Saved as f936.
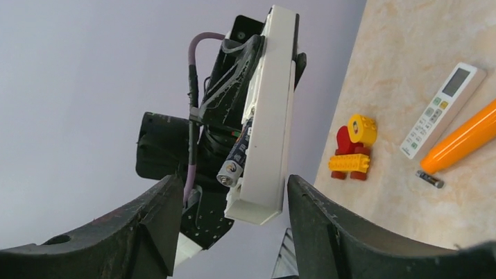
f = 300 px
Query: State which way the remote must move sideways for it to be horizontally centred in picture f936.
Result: left
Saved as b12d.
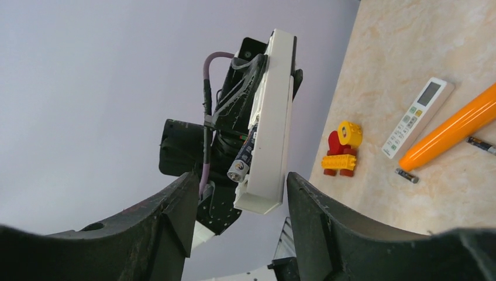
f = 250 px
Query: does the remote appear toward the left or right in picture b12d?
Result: right
